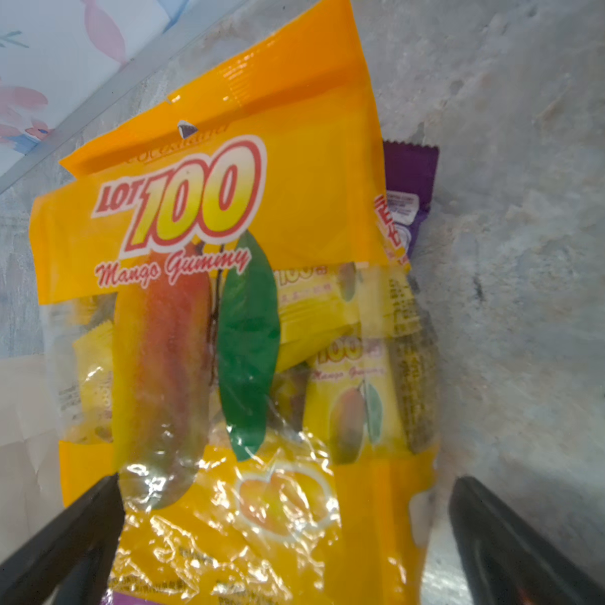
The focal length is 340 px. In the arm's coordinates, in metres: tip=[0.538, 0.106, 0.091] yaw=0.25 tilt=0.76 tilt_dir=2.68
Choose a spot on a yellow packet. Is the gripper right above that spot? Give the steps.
Yellow packet: pixel (228, 220)
Going straight down, the gripper lands at: (289, 492)
Gap right in the picture ≈ -0.014 m
Gap up in the picture ≈ 0.073 m
Picture right, in the arm's axes = (cos(yaw), sin(yaw)) = (cos(0.25), sin(0.25)) = (0.969, 0.247)
Picture up, in the arm's axes = (-sin(yaw), cos(yaw)) = (-0.247, 0.969)
Move = gap right × picture right + gap up × picture up = -0.014 × (0.969, 0.247) + 0.073 × (-0.247, 0.969) = (-0.032, 0.067) m
Goal = tip + move = (0.538, 0.106) + (-0.032, 0.067) = (0.506, 0.173) m
Distance to move = √((-0.032)² + 0.067²) = 0.074 m
Lined up (within 0.02 m)? 0.074 ≥ 0.02, so no
